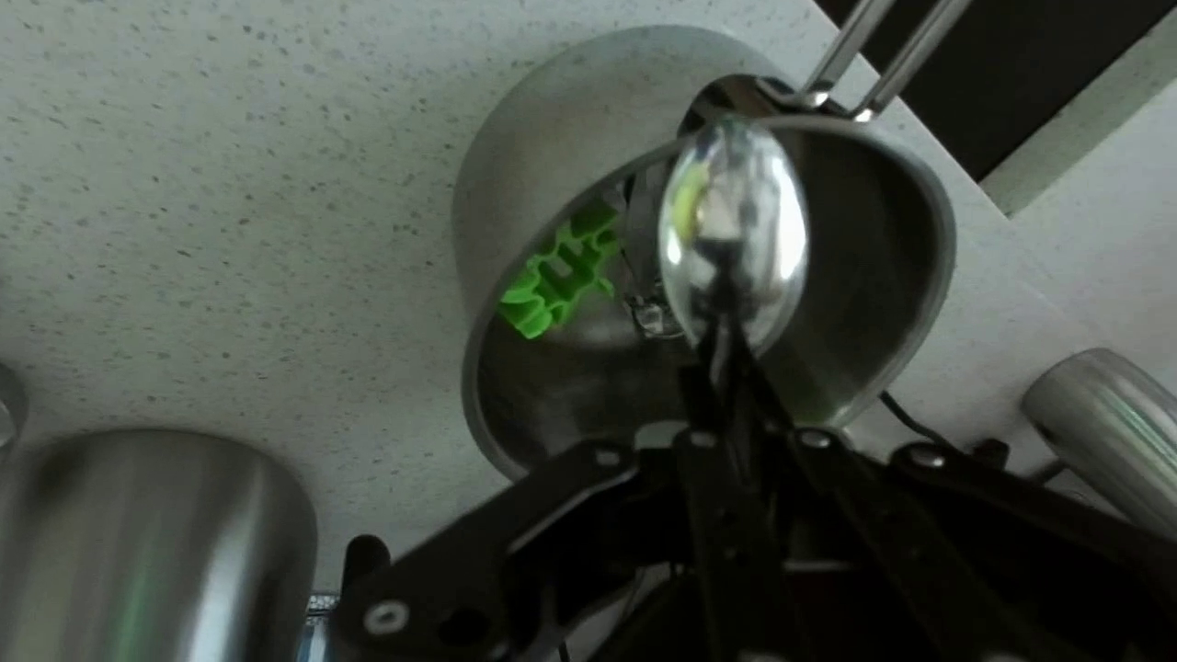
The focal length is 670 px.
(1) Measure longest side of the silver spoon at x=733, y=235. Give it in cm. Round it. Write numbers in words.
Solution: Five centimetres
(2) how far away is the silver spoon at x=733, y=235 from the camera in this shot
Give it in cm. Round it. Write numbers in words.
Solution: Fifteen centimetres
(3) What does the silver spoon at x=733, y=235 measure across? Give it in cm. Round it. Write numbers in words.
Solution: Three centimetres
